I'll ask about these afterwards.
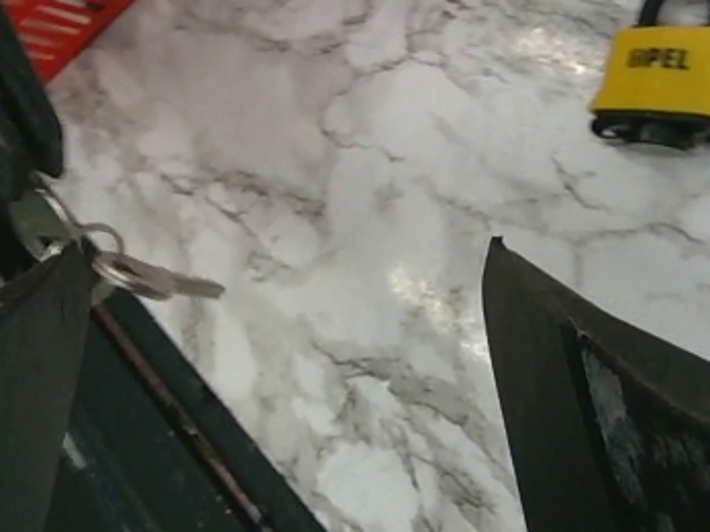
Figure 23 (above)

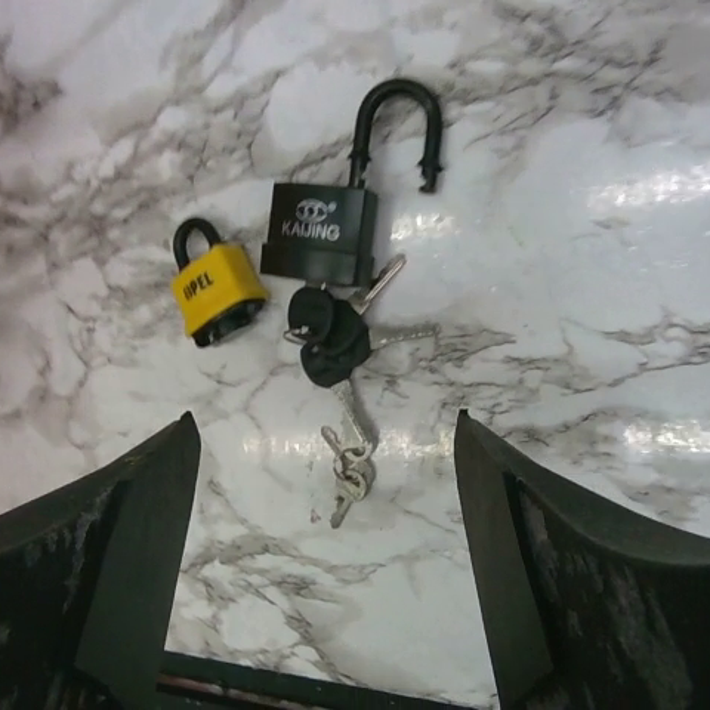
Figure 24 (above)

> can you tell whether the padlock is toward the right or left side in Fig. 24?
left
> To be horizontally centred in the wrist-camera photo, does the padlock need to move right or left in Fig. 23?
left
